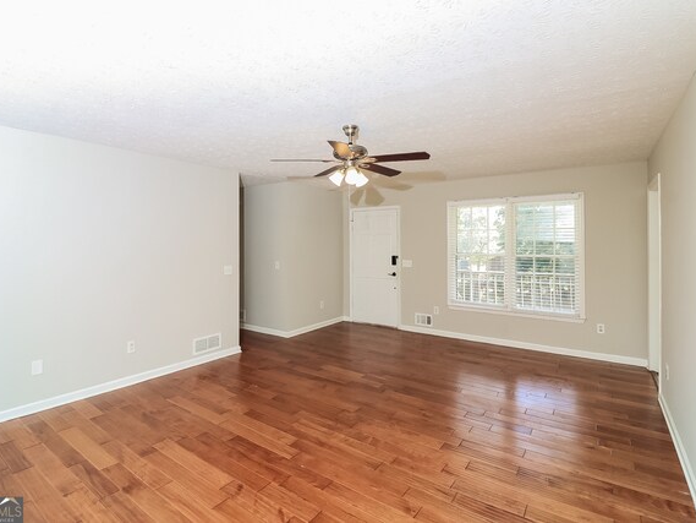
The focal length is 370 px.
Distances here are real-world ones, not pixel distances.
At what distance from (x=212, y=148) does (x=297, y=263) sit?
8.39ft

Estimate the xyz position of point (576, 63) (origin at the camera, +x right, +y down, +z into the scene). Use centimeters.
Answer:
(127, -110, 212)

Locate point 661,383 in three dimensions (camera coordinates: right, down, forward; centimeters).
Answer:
(284, 111, 349)

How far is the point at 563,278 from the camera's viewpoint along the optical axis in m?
5.02

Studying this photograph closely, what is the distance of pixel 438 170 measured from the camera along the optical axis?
16.3ft

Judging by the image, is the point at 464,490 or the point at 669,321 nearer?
the point at 464,490

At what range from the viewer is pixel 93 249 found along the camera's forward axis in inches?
140

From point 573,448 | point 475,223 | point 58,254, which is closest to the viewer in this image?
point 573,448

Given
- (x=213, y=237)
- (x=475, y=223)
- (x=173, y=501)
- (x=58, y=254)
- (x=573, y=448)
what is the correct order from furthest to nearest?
(x=475, y=223)
(x=213, y=237)
(x=58, y=254)
(x=573, y=448)
(x=173, y=501)

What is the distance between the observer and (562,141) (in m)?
3.66

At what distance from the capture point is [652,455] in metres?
2.64

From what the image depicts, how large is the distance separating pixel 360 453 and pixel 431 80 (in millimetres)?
2503

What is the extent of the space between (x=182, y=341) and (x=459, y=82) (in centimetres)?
392

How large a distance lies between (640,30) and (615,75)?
0.52m

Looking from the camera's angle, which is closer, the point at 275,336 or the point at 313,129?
the point at 313,129

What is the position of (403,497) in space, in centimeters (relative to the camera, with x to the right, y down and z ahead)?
(32, 137, 217)

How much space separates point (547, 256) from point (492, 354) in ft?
4.93

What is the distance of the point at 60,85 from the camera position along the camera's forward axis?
2.27m

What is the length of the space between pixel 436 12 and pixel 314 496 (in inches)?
101

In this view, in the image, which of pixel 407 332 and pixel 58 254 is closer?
pixel 58 254

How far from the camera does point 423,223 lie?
19.9ft

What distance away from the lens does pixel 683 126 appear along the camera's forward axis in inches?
103

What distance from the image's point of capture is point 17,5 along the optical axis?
1526 mm
